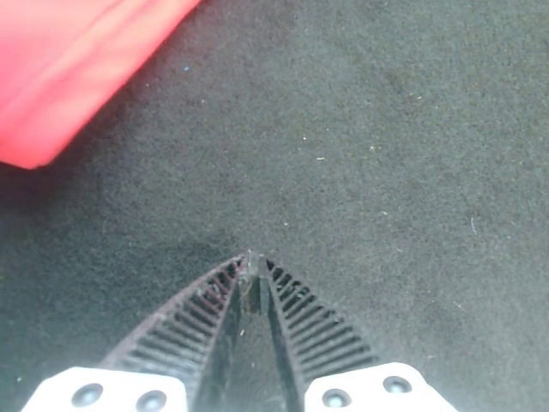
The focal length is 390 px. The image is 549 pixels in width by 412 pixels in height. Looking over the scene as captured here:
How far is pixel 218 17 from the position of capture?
17.8 centimetres

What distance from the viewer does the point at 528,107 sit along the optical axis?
0.184 m

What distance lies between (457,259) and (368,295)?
0.043 metres

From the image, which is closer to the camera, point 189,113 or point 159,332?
point 159,332

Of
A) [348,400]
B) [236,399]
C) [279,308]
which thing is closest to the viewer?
[348,400]

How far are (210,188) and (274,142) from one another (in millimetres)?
35

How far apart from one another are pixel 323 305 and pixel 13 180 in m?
0.137

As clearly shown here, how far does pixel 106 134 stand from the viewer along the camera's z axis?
0.165 meters

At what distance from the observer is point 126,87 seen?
0.169 metres

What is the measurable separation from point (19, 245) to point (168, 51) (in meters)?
0.102

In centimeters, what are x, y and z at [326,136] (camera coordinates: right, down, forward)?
(2.0, -3.1, 17.4)

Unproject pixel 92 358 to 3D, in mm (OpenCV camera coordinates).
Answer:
(-73, 58, 149)

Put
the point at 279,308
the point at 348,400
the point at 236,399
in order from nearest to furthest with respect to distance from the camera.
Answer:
the point at 348,400 → the point at 279,308 → the point at 236,399

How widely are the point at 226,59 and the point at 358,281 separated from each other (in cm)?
11.4

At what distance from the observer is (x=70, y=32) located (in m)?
0.137

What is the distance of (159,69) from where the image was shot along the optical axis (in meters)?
0.171

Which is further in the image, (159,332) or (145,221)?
(145,221)

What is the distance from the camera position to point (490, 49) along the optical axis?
0.187m

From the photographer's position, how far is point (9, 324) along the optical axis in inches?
5.86

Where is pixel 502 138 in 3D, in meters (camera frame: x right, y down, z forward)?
(0.102, -0.032, 0.181)

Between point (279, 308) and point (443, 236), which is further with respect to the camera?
point (443, 236)

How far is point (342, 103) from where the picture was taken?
177 millimetres

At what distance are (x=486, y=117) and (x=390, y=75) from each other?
0.161ft
